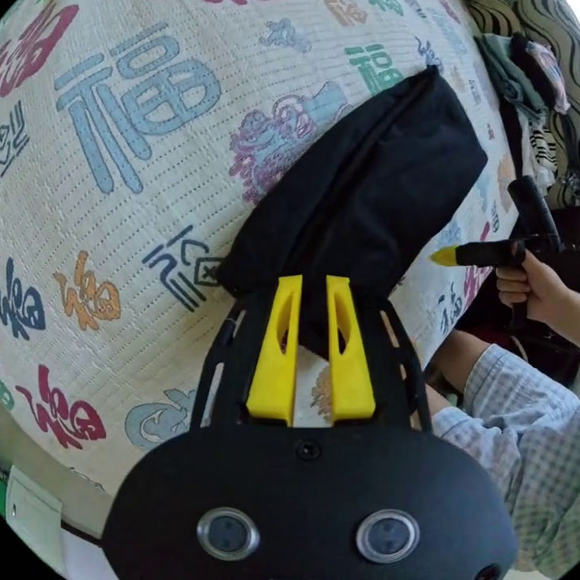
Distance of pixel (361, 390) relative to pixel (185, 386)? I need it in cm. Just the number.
16.6
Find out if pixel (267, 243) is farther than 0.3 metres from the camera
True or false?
false
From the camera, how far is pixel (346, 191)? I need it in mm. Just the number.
166
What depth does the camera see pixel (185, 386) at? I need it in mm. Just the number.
176
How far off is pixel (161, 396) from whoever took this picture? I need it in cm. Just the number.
17.1
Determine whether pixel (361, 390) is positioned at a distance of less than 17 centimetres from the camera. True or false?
true
